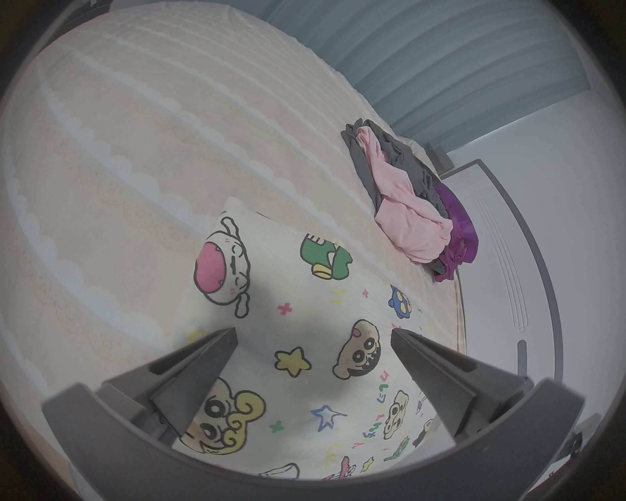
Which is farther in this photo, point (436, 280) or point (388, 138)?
point (436, 280)

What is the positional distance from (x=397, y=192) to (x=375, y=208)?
5.1cm

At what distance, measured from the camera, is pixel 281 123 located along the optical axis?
188mm

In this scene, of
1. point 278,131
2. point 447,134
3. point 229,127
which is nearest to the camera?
point 229,127

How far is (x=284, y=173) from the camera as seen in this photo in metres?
0.164

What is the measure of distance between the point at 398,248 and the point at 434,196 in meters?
0.174

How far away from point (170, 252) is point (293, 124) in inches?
8.77

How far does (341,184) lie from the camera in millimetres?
228

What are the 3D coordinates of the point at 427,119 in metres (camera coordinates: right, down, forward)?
(0.932, -1.060, 0.976)

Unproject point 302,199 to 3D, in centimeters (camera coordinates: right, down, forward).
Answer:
(-1.0, -5.2, 17.0)

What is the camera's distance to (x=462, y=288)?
0.627m

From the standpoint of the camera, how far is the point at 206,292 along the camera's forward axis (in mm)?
89

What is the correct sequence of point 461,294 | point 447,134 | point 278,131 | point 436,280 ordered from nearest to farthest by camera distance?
point 278,131 → point 436,280 → point 461,294 → point 447,134

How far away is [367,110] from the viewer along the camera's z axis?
22.84 inches

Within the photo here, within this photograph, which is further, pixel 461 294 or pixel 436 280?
pixel 461 294

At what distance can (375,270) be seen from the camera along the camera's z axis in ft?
0.718

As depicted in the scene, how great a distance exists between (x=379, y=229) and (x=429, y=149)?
1567 millimetres

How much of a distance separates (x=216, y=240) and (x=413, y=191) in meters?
0.329

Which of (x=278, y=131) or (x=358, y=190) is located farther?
(x=358, y=190)

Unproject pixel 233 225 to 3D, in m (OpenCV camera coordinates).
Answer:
(-0.055, -0.017, 0.111)

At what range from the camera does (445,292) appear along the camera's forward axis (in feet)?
1.657

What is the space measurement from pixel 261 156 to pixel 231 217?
8.0 cm

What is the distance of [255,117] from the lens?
0.161 m
